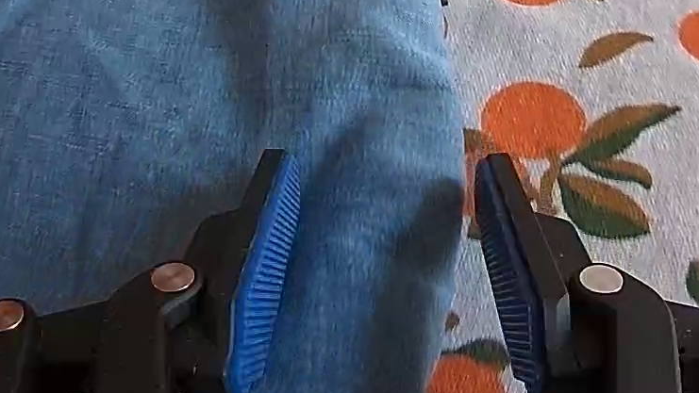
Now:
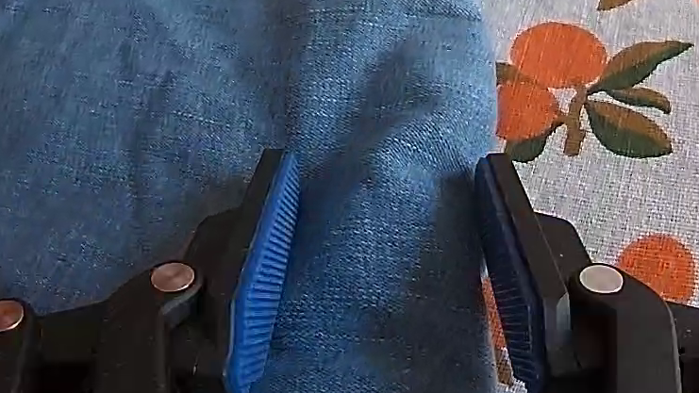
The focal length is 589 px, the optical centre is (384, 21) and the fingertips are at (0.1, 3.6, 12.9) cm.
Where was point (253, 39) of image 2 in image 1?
[209, 104]
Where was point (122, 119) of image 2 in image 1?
[73, 188]
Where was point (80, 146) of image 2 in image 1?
[33, 213]
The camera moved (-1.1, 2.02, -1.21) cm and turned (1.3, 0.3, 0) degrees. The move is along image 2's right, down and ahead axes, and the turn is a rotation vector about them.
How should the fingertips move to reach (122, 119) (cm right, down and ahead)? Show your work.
In image 1: (73, 188)
Lens distortion: too large to triangulate
Depth ≈ 14.0 cm
Right of the camera ≈ -6.8 cm
Down from the camera ≈ 2.5 cm
Offset = (right, down, depth) − fingertips = (-6.8, 2.5, 14.0) − (0.1, 3.6, 12.9) = (-6.9, -1.1, 1.1) cm
Between the fingers? no
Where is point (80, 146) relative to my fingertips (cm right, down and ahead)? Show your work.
In image 1: (33, 213)
Lens distortion: too large to triangulate
Depth ≈ 13.6 cm
Right of the camera ≈ -7.9 cm
Down from the camera ≈ 3.3 cm
Offset = (right, down, depth) − fingertips = (-7.9, 3.3, 13.6) − (0.1, 3.6, 12.9) = (-8.0, -0.3, 0.7) cm
Between the fingers? no
